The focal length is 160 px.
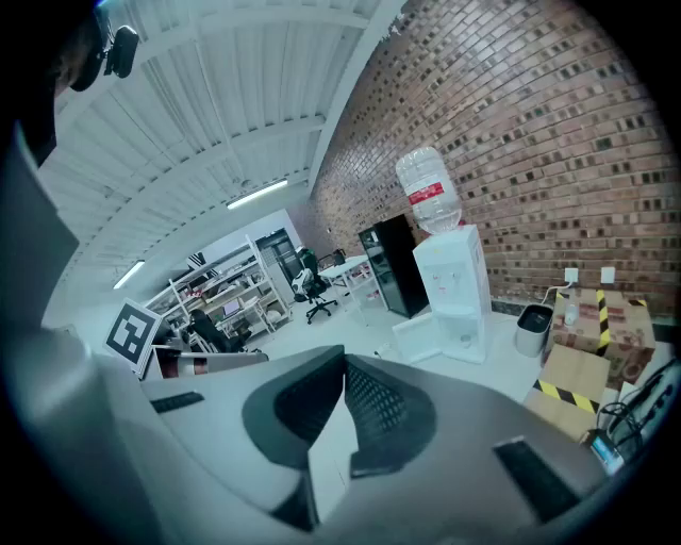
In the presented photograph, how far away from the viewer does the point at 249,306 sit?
8.474 ft

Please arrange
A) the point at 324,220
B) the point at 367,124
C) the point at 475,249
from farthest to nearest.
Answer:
the point at 324,220 > the point at 367,124 > the point at 475,249

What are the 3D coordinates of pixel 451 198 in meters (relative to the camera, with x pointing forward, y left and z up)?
(0.619, -0.506, 0.340)

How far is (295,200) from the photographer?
3550mm

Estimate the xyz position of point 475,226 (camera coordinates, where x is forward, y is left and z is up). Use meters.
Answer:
(0.682, -0.696, 0.240)

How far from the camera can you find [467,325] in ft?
2.495

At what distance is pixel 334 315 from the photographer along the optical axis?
8.055ft

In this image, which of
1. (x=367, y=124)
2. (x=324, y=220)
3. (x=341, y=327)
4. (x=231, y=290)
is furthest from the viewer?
(x=324, y=220)

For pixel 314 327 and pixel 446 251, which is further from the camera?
pixel 314 327

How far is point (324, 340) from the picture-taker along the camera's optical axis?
1939mm

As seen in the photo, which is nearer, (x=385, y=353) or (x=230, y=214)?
(x=385, y=353)

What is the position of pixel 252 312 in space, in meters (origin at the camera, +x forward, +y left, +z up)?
(2.990, 1.837, -0.833)

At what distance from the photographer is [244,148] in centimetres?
145.6

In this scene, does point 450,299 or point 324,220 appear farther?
point 324,220

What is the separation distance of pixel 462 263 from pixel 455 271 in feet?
0.188

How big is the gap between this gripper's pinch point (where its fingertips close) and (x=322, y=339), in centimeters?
205.0

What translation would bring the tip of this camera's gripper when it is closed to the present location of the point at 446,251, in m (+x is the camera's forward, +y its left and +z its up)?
(0.547, -0.481, 0.145)

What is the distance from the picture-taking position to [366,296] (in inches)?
82.21

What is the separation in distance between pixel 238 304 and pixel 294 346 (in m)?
1.395

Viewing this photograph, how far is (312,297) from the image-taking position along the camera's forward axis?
251.2 centimetres

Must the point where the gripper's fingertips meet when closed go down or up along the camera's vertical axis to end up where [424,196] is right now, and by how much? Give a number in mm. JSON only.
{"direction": "up", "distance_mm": 400}

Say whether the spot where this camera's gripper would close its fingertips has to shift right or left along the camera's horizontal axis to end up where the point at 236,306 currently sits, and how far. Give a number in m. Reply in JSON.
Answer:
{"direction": "left", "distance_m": 1.920}

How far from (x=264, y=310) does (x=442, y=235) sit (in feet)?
10.438

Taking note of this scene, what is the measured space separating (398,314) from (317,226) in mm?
3443

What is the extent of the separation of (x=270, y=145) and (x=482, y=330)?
308.4 cm

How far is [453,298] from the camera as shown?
2.440 ft

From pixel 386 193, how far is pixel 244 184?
2.074m
